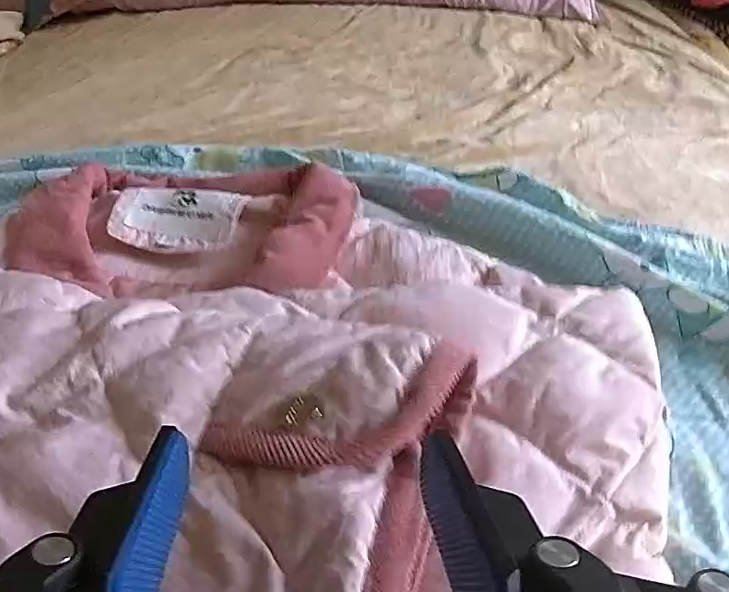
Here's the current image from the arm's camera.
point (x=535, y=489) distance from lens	0.196 meters
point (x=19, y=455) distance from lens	0.180 meters
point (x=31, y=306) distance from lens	0.231 meters
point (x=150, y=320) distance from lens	0.232 meters
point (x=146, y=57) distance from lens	0.738 meters
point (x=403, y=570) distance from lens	0.158 meters
